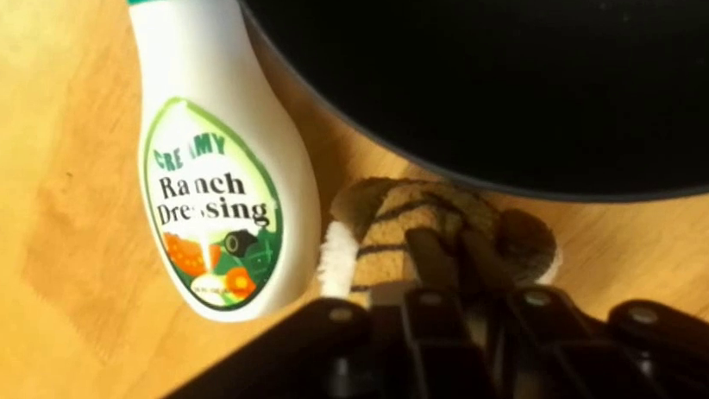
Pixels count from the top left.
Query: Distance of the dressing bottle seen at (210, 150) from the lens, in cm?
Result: The depth is 20.1 centimetres.
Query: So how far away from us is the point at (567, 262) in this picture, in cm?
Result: 20.8 centimetres from the camera.
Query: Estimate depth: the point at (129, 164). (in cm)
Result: Around 27.0 centimetres.
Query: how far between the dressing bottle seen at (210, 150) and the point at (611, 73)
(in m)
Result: It's about 0.118 metres.
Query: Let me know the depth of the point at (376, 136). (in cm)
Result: The depth is 14.8 centimetres.
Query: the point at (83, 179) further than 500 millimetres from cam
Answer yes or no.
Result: no
